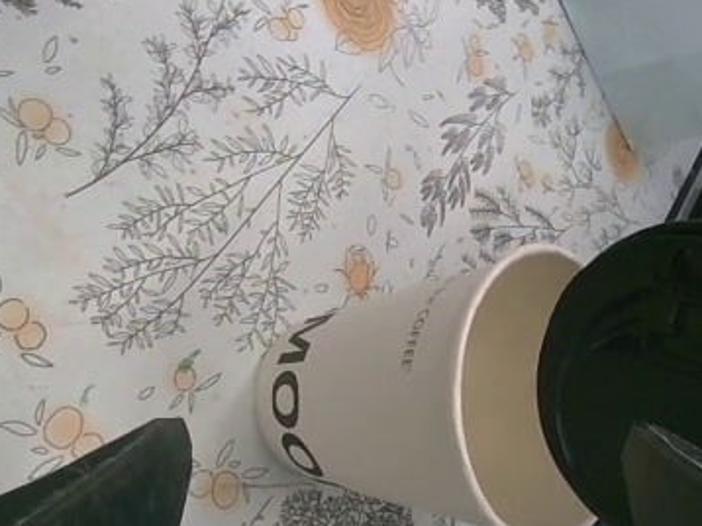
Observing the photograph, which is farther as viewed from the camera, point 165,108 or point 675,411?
point 165,108

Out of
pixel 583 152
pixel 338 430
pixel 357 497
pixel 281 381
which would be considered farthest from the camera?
pixel 583 152

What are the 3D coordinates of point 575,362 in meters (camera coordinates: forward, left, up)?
(0.203, -0.061, -0.027)

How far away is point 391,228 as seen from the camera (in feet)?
1.110

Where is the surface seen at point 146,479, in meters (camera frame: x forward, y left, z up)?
(0.127, 0.034, -0.036)

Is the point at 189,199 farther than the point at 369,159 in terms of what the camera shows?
No

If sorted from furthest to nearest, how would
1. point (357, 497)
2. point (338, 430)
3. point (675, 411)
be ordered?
point (357, 497)
point (338, 430)
point (675, 411)

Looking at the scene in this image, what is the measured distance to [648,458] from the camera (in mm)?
132

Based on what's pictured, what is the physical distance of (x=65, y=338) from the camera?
9.48 inches

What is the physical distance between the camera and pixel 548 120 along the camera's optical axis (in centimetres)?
42.8

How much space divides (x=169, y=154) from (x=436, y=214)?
13.3cm

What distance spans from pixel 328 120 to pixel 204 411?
129 mm

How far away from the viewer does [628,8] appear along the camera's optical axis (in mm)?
429

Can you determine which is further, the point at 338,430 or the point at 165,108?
the point at 165,108

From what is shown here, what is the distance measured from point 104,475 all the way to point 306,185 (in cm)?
20.7

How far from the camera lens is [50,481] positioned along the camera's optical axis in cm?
11.0

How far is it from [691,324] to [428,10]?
23.5cm

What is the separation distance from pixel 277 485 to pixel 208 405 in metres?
0.042

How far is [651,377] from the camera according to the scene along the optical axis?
0.621 feet

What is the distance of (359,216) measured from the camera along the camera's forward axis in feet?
1.071

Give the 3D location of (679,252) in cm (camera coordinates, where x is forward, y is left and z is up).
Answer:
(18.7, -8.2, 0.3)

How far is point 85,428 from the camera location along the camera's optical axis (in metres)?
0.240

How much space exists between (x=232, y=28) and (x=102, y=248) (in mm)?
99
